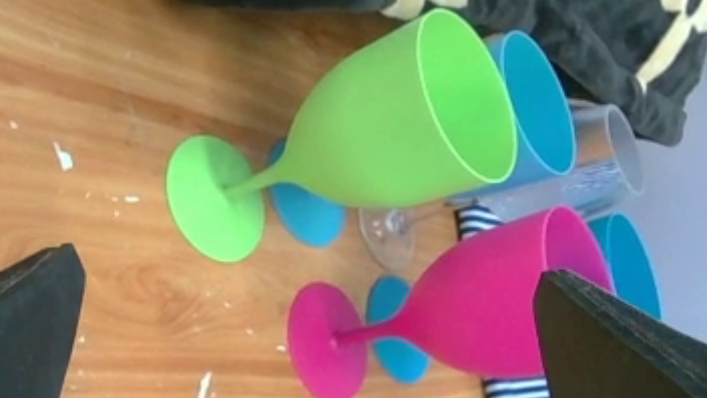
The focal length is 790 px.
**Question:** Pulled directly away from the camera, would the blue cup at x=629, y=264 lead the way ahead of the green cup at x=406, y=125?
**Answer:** yes

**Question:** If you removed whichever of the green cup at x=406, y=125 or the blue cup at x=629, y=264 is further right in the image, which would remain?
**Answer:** the green cup

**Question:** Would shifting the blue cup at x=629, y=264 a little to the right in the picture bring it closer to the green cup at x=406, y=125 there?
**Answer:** no

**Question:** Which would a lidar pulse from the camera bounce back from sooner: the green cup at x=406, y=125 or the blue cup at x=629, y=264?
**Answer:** the green cup

